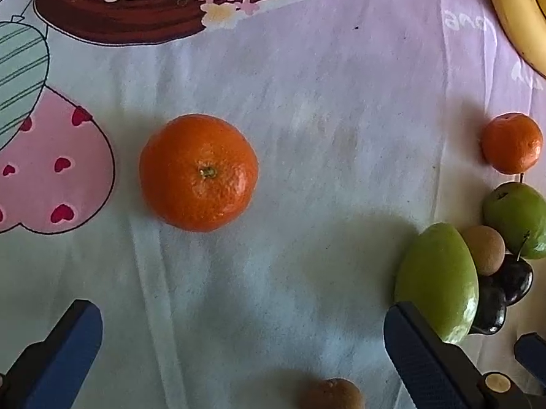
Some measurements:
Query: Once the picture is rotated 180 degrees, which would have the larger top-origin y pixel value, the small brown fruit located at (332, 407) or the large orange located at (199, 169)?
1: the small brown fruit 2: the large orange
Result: 2: the large orange
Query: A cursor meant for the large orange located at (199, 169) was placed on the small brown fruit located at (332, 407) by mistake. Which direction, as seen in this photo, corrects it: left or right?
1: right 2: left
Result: 2: left
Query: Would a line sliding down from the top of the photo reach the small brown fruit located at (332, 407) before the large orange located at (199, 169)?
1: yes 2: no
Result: 2: no
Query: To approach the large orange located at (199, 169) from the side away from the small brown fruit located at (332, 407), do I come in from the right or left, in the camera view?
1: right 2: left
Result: 2: left
